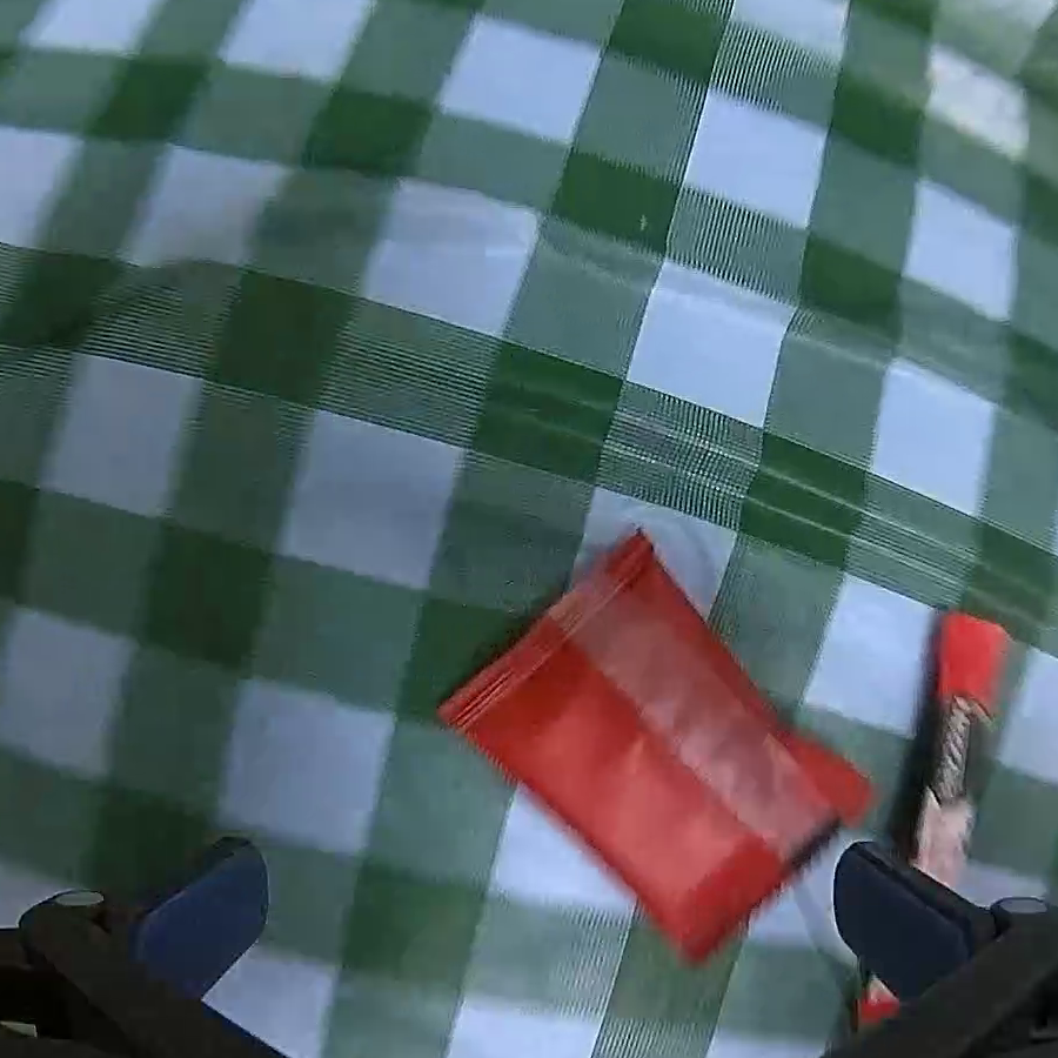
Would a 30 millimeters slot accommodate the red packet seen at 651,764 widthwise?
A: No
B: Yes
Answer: A
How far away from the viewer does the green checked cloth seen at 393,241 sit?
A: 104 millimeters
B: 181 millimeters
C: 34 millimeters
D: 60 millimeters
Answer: B
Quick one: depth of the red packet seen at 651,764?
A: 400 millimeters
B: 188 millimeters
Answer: B
